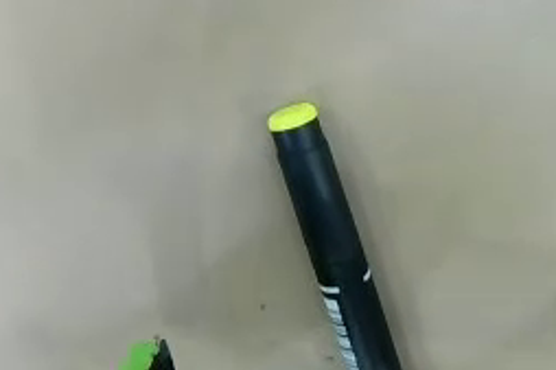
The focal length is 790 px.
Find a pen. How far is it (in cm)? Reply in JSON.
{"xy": [338, 270], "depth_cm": 14.7}
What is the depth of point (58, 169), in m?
0.156
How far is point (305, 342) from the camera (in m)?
0.163
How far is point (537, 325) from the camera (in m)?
0.159
